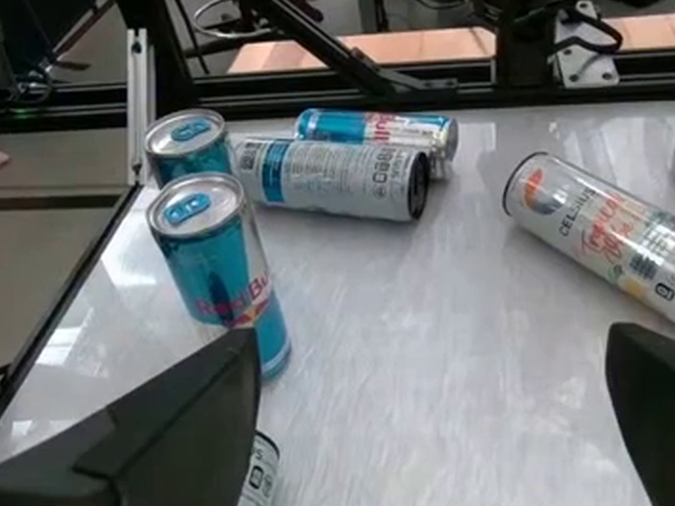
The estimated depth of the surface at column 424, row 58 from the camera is 70.2 cm.
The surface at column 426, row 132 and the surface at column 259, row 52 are 35.2 cm apart.
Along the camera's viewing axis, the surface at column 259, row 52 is 75.9 cm out.
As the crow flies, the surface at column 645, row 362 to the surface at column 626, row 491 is 26.5 cm.
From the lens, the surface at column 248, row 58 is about 75.1 cm away.
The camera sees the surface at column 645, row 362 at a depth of 9.0 cm.
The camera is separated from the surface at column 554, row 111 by 57.8 cm.
